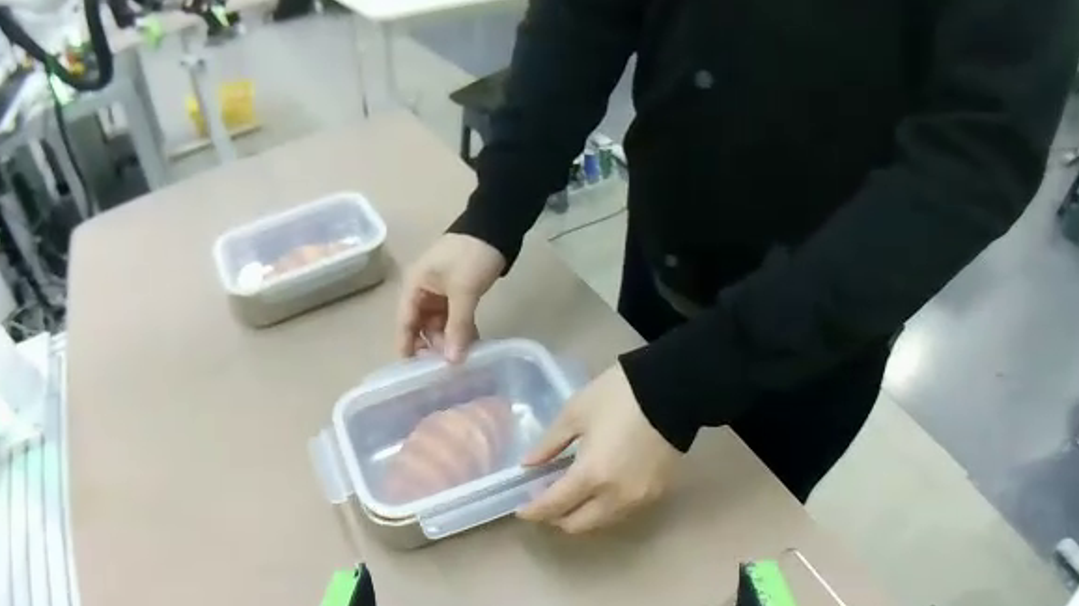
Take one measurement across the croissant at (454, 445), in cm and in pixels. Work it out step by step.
Real span ≈ 10.9 cm
Edges: (389, 467), (511, 427)
Span in the image = sqrt((511 - 389)^2 + (467 - 427)^2) = 128 px
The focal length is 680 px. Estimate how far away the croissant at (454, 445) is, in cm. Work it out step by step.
Depth = focal length * real span / span in the image = 680 * 10.9 / 128 = 57.9 cm
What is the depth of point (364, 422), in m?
0.562
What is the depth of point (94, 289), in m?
0.798
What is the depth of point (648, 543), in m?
0.517
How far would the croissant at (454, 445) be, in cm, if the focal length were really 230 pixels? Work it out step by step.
Depth = focal length * real span / span in the image = 230 * 10.9 / 128 = 19.6 cm
